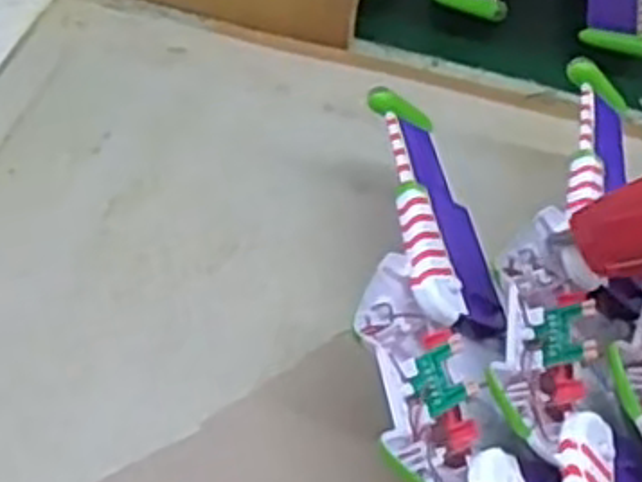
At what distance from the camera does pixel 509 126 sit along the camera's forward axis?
56.4cm

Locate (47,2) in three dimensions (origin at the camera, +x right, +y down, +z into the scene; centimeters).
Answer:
(-16.2, -14.1, 60.9)

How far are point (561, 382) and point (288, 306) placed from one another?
13.1 centimetres

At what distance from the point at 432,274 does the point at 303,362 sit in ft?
0.258

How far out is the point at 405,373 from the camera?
0.413 m

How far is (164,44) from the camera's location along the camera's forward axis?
1.958 feet

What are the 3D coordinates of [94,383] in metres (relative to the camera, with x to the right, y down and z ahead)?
(-0.097, 0.060, 0.456)

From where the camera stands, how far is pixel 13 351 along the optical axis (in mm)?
462

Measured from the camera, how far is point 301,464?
1.463 ft

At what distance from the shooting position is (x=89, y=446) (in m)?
0.438

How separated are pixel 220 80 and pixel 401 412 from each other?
0.831ft

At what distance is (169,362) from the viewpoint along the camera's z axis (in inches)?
18.34

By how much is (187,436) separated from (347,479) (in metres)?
0.068

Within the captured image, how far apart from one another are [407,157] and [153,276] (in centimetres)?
13.1

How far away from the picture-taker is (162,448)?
43.9 cm

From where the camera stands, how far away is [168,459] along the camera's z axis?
43.7 centimetres

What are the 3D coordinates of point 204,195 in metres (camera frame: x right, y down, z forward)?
(-0.059, -0.024, 0.532)

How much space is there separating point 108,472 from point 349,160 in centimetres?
20.2
